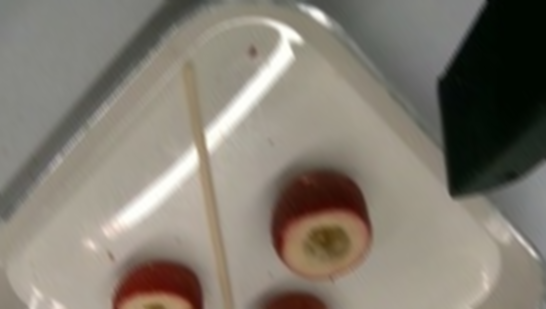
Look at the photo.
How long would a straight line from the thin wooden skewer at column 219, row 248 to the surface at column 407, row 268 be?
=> approx. 6.5 centimetres
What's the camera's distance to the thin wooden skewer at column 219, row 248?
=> approx. 17.5 centimetres
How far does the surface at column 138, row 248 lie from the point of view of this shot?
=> approx. 17.4 centimetres
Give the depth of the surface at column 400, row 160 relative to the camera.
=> approx. 16.4 centimetres
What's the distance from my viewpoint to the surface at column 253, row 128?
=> approx. 15.8 centimetres
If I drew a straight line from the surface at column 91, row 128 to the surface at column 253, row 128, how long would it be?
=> approx. 4.5 centimetres
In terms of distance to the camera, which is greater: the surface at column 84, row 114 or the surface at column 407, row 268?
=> the surface at column 407, row 268
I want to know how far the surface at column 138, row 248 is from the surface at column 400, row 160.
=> approx. 8.9 centimetres
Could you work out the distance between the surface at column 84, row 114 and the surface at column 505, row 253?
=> approx. 14.3 centimetres
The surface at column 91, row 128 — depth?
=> approx. 14.3 centimetres
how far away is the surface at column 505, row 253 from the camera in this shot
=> approx. 17.8 centimetres
